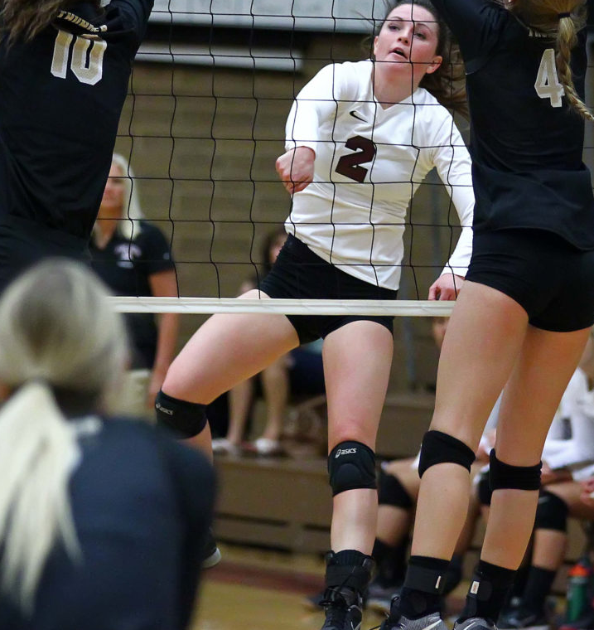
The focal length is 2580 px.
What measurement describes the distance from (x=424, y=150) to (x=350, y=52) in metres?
9.81

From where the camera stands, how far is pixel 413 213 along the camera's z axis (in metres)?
18.3

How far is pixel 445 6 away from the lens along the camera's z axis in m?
7.31

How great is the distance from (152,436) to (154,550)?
0.22 meters

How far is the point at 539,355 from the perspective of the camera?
7.46 meters

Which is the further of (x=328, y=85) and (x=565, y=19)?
(x=328, y=85)

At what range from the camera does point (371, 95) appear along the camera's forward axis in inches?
343

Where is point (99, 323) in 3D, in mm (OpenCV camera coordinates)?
(-294, 13, 3840)

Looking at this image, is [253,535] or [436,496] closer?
[436,496]

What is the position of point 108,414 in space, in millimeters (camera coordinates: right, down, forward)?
(-281, 148, 3854)

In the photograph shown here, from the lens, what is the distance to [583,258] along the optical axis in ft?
23.8

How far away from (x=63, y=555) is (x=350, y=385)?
4.51m

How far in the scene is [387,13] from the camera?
9.00 m

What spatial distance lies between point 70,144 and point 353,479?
1.42m

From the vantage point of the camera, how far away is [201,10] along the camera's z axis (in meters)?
17.7

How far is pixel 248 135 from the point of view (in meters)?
19.0

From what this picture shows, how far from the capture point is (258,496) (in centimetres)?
1679

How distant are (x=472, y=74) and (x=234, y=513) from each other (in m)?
9.98

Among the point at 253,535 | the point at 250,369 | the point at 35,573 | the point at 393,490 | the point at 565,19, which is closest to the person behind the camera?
the point at 35,573

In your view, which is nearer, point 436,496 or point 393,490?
point 436,496

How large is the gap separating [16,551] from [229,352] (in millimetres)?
4894

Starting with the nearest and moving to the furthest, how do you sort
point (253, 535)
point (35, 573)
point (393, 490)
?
point (35, 573) → point (393, 490) → point (253, 535)

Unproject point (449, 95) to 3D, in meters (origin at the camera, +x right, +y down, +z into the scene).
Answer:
(0.53, -0.76, 8.96)
